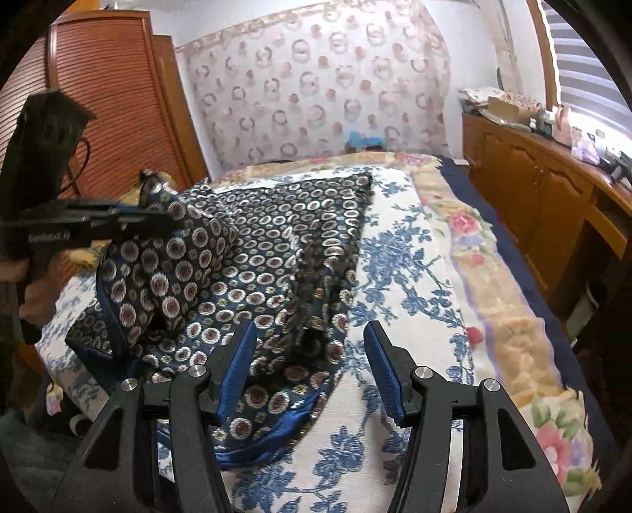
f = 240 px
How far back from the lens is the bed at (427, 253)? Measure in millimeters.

210

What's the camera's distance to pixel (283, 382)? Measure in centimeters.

13.5

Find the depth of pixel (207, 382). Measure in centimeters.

7.3

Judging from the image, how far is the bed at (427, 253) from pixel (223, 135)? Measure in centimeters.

244.2

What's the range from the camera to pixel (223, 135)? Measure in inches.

81.7

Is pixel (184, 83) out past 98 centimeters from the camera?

yes

